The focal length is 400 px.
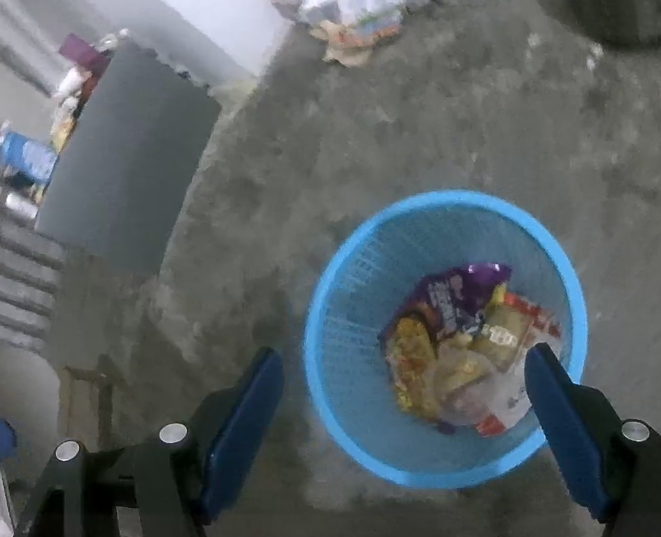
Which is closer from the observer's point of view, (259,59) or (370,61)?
(370,61)

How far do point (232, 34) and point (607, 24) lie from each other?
0.976 metres

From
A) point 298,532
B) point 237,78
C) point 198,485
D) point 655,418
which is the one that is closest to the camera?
point 198,485

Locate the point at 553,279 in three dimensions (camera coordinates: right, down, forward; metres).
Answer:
(0.181, 0.010, 0.287)

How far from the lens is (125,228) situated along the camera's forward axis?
3.239 feet

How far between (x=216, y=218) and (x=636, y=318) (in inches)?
36.28

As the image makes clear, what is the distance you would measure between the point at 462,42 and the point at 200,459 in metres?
0.826

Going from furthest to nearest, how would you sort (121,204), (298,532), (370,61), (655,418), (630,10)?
(121,204), (370,61), (298,532), (630,10), (655,418)

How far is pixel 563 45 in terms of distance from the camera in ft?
1.737

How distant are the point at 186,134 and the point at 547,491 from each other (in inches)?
46.99

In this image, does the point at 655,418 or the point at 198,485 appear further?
the point at 655,418

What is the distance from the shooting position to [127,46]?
0.872 meters

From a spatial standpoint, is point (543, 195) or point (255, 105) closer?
point (543, 195)

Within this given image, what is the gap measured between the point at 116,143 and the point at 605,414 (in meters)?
1.135

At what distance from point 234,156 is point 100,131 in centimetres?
39.6

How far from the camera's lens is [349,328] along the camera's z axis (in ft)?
1.394

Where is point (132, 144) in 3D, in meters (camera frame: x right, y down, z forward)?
(-0.563, -0.328, 0.963)

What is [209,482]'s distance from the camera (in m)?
0.070

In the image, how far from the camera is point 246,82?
113.8 centimetres

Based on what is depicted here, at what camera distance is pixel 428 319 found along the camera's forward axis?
1.518 ft

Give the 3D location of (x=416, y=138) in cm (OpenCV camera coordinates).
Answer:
(14.8, -23.1, 66.2)

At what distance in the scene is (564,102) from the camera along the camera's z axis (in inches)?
19.85

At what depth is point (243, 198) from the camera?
0.935 meters
